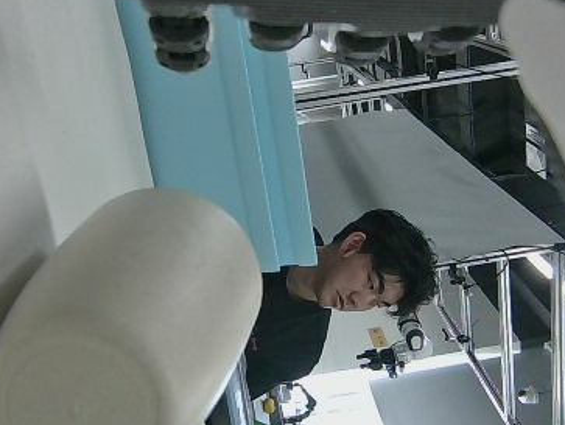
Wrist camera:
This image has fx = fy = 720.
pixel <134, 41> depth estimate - 533 mm
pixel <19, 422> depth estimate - 196 mm
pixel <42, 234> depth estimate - 279 mm
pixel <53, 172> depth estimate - 305 mm
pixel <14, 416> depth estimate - 196 mm
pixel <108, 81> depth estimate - 453 mm
